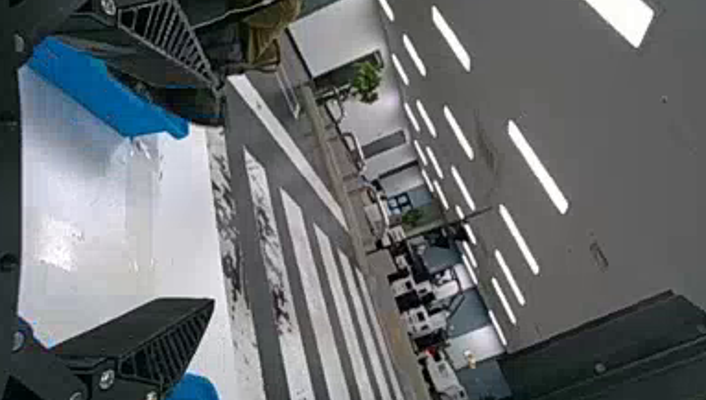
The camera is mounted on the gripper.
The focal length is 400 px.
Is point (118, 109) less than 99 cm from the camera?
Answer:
yes
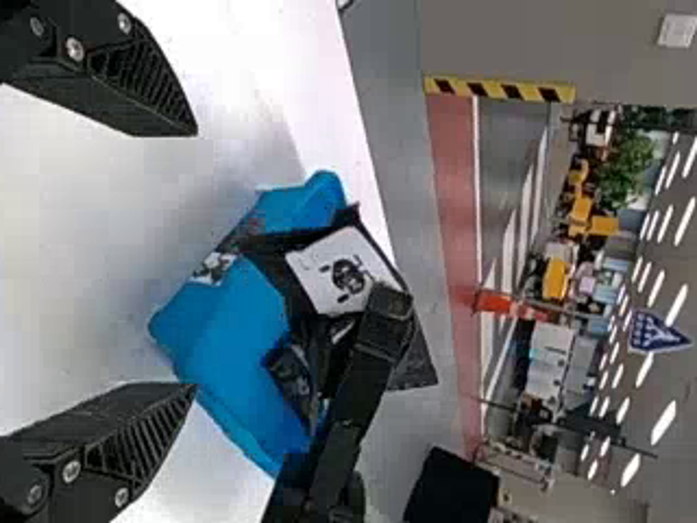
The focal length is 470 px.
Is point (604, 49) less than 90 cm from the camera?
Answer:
no
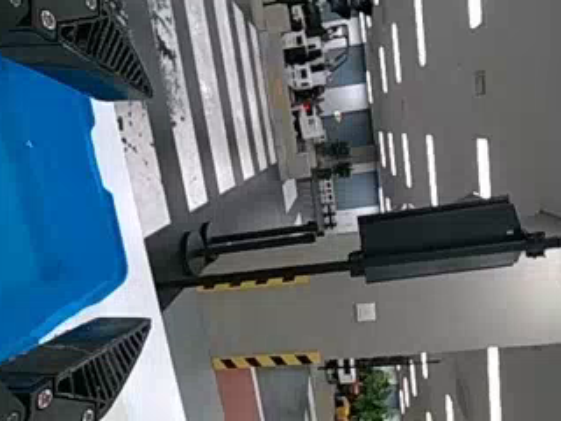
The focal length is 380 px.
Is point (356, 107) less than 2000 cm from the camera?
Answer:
yes
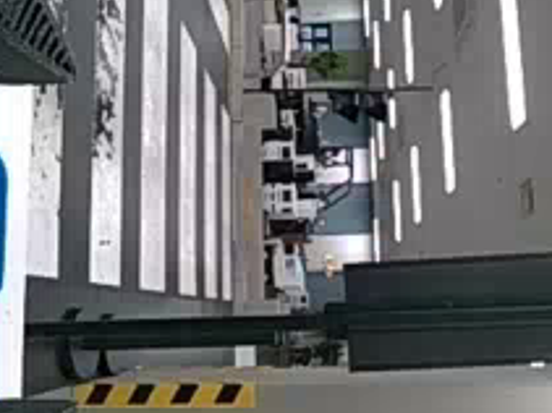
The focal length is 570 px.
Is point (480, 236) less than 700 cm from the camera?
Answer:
yes
